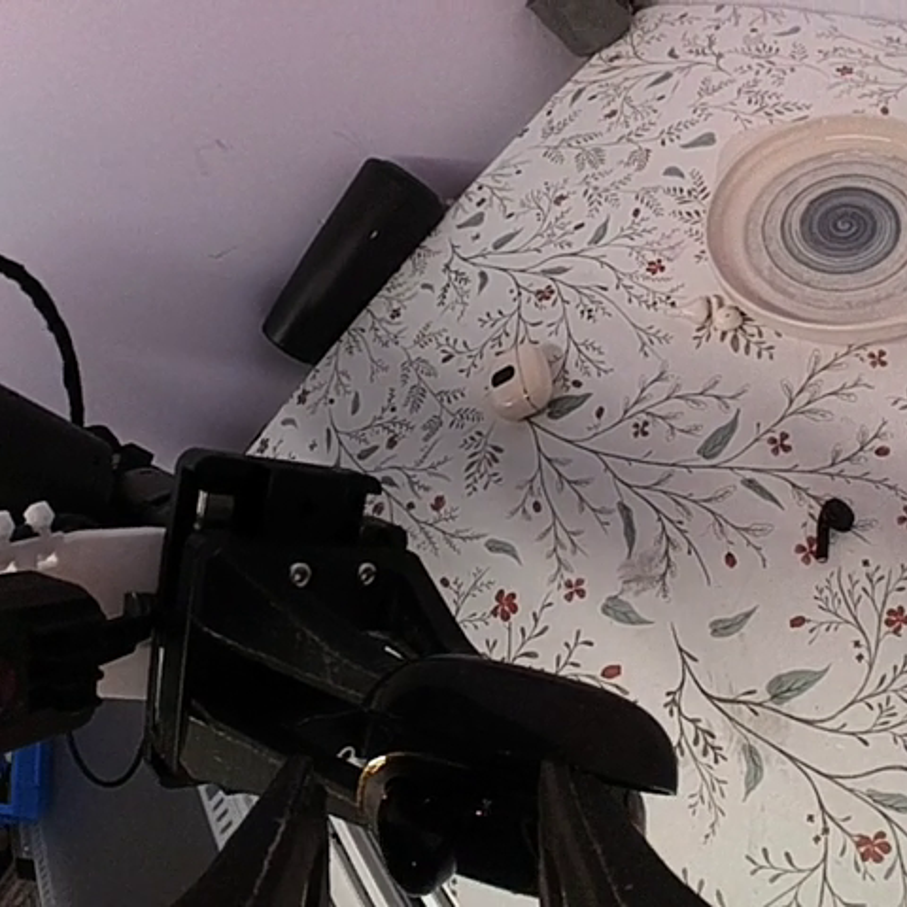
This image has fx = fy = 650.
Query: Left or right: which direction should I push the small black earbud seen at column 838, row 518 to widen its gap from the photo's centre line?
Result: Right
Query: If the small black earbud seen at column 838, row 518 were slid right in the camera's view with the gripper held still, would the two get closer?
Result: No
